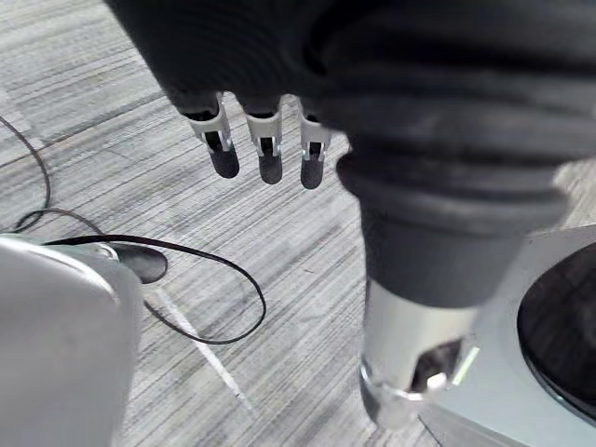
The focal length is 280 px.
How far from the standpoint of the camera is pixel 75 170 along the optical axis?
48.5 centimetres

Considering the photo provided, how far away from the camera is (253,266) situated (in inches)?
22.34

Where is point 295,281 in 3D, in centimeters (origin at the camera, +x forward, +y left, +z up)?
(59.2, 1.9, -10.3)

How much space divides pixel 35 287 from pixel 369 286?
0.830 ft

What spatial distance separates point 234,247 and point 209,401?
10.85 inches

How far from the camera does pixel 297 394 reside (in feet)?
1.806

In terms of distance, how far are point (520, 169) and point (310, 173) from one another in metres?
0.163

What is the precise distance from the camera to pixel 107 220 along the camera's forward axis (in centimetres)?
49.1

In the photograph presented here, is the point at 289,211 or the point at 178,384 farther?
the point at 289,211

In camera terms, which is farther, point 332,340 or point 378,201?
point 332,340

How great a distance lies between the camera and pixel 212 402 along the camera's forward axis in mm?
494

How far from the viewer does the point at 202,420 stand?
1.586ft

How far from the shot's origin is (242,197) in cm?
58.5

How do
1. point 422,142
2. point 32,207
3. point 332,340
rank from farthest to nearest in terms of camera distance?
point 332,340, point 32,207, point 422,142

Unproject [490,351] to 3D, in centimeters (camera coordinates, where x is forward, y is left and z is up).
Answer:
(53.4, -35.2, -22.5)

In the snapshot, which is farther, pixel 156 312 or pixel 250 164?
pixel 250 164

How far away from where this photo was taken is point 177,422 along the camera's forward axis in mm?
470

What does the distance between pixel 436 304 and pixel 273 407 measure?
570mm

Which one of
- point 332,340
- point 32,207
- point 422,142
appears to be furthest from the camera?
point 332,340

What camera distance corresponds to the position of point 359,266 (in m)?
0.658

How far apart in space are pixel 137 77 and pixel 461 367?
2.756 ft

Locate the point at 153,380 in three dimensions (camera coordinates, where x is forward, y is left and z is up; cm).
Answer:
(46.9, 25.1, -24.4)

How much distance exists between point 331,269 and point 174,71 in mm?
583
